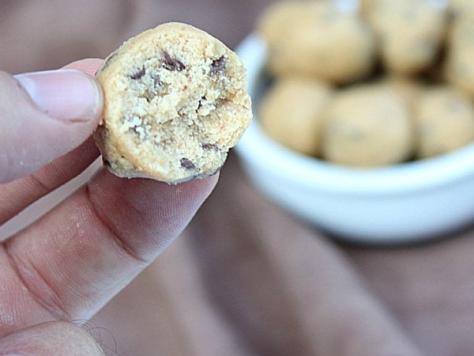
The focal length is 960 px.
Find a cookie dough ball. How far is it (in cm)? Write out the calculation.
Position in the image: (171, 105)
Edges: (124, 176), (214, 39)
Apparent span = √((214 − 124)² + (176 − 39)²) = 164 px
Actual span ≈ 2.8 cm
Distance from the camera = focal length × actual span ÷ apparent span = 960 × 2.8 ÷ 164 = 16.4 cm
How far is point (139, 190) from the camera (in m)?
0.20
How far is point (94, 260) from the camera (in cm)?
21.5
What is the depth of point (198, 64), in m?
0.16
